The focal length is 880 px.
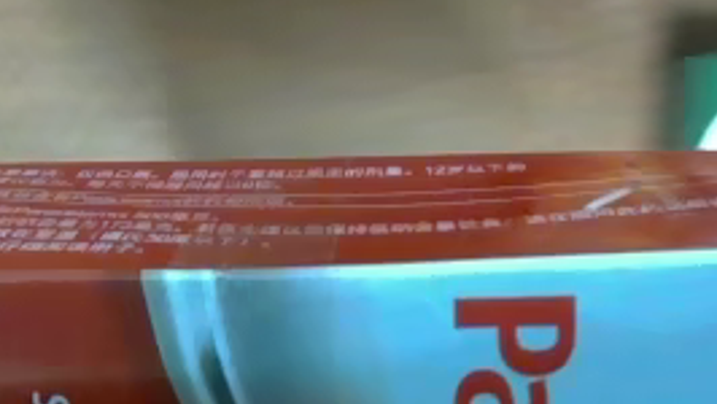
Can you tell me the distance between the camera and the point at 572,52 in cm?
23.3

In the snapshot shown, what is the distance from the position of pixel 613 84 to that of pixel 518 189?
176 millimetres

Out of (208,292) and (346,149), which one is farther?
(346,149)

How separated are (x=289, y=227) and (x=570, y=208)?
2.1cm

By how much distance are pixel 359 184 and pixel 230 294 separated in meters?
0.019

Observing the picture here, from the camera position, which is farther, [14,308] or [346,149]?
[346,149]

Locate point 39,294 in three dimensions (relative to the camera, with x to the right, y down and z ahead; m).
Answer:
(-0.021, 0.006, 0.058)

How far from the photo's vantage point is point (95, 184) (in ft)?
0.244

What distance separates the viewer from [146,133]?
224mm

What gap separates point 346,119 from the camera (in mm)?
229

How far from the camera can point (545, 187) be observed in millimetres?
70

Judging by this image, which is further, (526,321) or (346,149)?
(346,149)

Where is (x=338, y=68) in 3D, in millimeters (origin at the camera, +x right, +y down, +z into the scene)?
(-5, -33, 228)

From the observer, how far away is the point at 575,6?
232mm

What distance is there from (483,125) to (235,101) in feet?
0.212

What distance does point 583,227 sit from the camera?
0.205 feet

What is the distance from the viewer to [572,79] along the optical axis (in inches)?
9.23

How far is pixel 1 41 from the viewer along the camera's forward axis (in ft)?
0.715

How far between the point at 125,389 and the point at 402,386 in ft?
0.063

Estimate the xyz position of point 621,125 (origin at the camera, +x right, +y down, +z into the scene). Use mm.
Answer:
(70, -20, 237)
